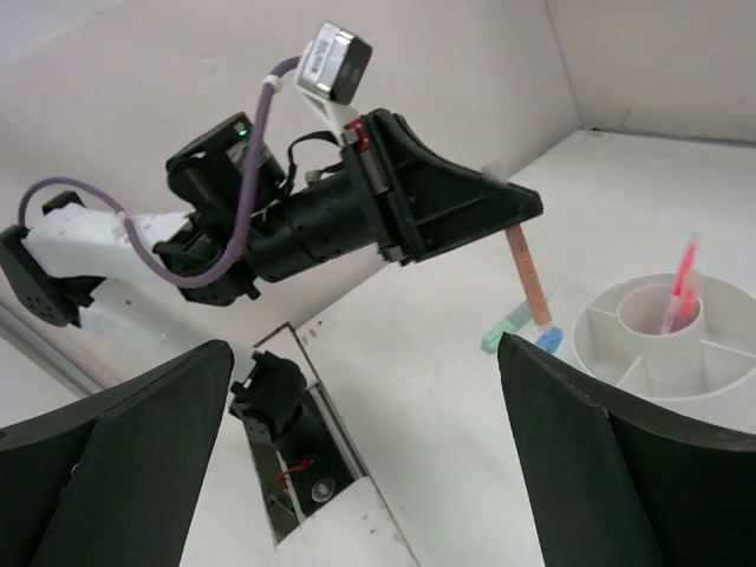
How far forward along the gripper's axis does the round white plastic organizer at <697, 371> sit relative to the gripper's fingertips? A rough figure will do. 0.11 m
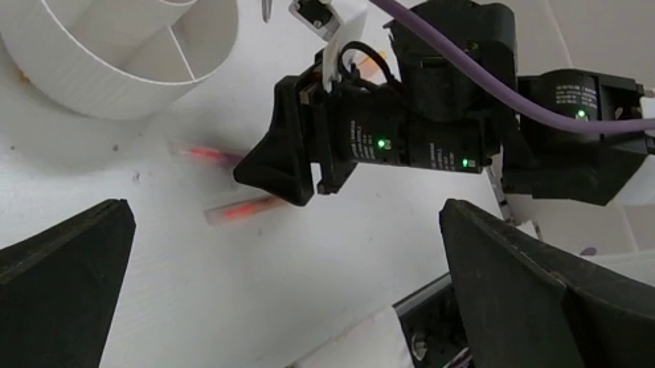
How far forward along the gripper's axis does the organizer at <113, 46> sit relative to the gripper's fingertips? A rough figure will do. 0.19 m
